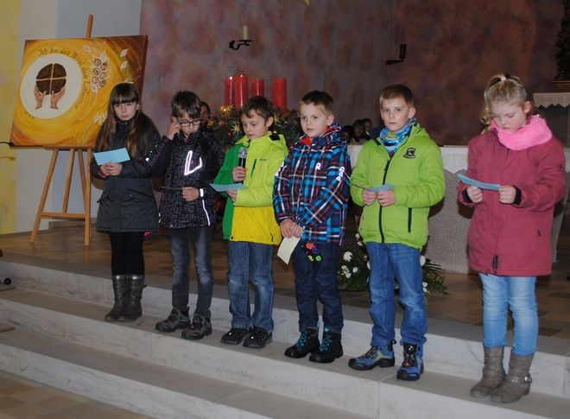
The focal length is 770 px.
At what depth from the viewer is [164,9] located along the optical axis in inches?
308

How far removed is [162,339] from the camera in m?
3.98

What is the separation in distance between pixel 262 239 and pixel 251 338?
1.61ft

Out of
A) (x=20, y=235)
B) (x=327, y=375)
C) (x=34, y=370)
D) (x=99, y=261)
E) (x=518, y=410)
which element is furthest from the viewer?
(x=20, y=235)

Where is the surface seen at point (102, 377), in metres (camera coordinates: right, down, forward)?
(-0.92, 0.85, 3.91)

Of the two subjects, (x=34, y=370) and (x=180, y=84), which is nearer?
(x=34, y=370)

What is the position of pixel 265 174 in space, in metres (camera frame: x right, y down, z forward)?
(-0.09, -0.16, 3.57)

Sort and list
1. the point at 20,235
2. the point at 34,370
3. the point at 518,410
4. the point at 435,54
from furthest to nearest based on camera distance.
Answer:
the point at 435,54, the point at 20,235, the point at 34,370, the point at 518,410

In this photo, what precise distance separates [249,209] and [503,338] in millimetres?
1304

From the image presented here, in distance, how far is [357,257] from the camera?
179 inches

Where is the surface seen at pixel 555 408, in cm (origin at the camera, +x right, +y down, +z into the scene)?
(100, 73, 285)

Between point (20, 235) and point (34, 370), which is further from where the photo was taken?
point (20, 235)

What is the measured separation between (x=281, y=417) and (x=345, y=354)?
1.64 feet

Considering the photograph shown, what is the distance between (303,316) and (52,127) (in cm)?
375

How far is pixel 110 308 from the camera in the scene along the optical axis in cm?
466

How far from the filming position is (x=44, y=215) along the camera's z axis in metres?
6.48

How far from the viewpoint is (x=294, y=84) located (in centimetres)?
957

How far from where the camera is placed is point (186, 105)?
3.73 meters

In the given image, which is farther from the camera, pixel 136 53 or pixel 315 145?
pixel 136 53

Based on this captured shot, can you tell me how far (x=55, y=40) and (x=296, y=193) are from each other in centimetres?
398

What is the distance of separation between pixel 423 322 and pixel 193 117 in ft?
4.86

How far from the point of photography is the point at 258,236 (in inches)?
142

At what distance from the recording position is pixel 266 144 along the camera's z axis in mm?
3629
